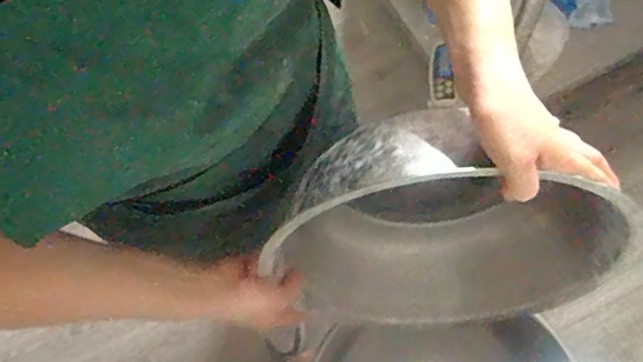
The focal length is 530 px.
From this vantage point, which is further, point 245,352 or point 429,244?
point 245,352

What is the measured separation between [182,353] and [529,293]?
793 millimetres

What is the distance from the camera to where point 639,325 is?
103.4 cm

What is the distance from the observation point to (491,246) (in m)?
0.587

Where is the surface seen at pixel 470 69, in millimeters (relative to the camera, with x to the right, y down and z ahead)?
(96, -71, 327)

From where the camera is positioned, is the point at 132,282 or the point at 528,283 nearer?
the point at 132,282

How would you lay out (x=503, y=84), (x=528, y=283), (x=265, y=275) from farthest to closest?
(x=528, y=283) > (x=265, y=275) > (x=503, y=84)

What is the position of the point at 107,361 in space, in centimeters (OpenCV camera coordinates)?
(-43.5, 37.0, 115.4)

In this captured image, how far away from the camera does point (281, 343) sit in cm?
110.2

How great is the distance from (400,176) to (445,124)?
59 mm

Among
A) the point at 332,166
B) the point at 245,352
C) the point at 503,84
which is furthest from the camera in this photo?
the point at 245,352

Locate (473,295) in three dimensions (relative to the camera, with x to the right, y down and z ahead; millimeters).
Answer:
(178, 133, 609)

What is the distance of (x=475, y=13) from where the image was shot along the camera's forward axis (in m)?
0.318

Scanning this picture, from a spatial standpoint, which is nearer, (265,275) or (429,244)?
(265,275)

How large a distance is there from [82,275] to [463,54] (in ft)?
1.080

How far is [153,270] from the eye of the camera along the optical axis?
45.9 cm

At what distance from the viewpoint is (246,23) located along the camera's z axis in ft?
0.888

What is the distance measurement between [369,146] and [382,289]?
26.9cm

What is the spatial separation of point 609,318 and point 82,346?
1096mm

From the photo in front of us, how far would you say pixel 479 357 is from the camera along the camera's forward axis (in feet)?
2.753

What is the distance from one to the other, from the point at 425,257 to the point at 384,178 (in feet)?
0.843

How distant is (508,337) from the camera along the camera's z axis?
0.831m

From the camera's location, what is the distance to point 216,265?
0.483 m
